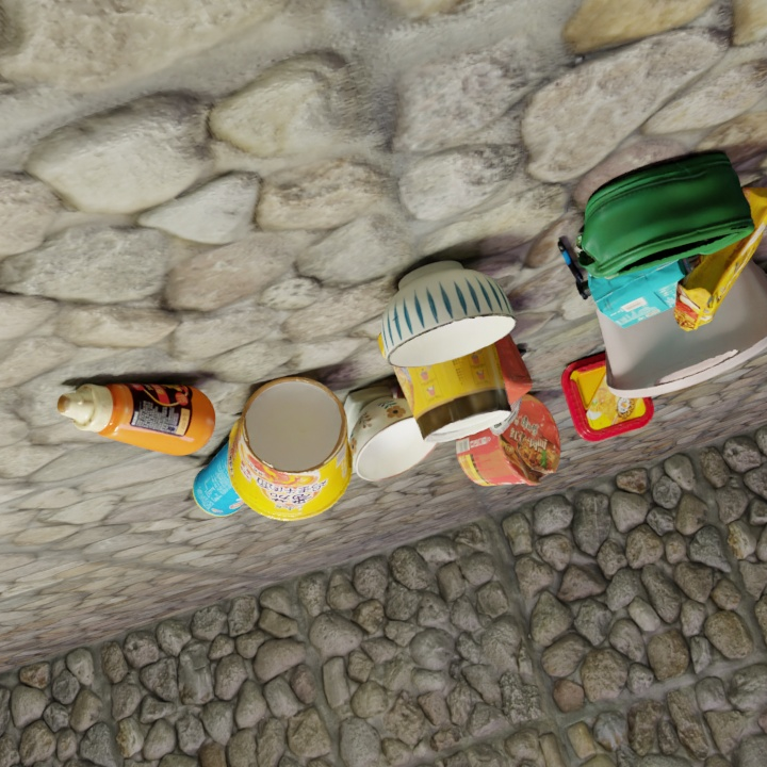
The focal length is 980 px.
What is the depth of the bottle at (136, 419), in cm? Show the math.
Endpoints: (58, 412), (215, 419)
Physical span: about 14.2 cm
Span in the image = sqrt((215 - 58)^2 + (419 - 412)^2) = 157 px
Depth = focal length * physical span / span in the image = 980 * 14.2 / 157 = 88.6 cm
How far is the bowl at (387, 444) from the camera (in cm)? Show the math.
Endpoints: (353, 471), (418, 426)
Physical span: about 9.3 cm
Span in the image = sqrt((418 - 353)^2 + (471 - 426)^2) = 79 px
Depth = focal length * physical span / span in the image = 980 * 9.3 / 79 = 115.4 cm
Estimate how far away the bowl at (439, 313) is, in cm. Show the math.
Endpoints: (382, 318), (515, 319)
Physical span: about 11.5 cm
Span in the image = sqrt((515 - 382)^2 + (319 - 318)^2) = 133 px
Depth = focal length * physical span / span in the image = 980 * 11.5 / 133 = 84.7 cm
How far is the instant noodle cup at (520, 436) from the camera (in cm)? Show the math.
Endpoints: (468, 478), (554, 420)
Physical span: about 15.7 cm
Span in the image = sqrt((554 - 468)^2 + (478 - 420)^2) = 104 px
Depth = focal length * physical span / span in the image = 980 * 15.7 / 104 = 147.9 cm
